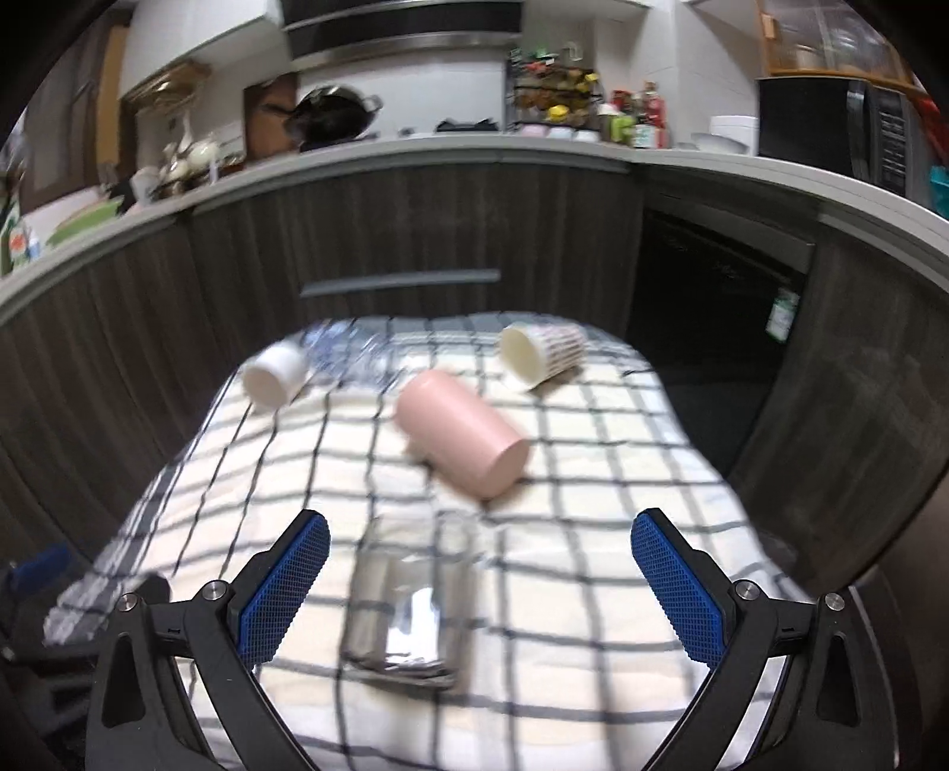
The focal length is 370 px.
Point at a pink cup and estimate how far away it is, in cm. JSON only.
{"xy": [459, 439], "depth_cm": 27.7}
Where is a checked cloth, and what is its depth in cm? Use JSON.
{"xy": [593, 593], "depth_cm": 21.8}
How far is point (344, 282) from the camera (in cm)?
96.5
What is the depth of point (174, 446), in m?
0.800
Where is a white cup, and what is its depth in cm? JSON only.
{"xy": [273, 376], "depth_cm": 35.3}
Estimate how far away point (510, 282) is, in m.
1.004
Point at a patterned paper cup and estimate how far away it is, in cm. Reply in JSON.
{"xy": [540, 352], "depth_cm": 37.4}
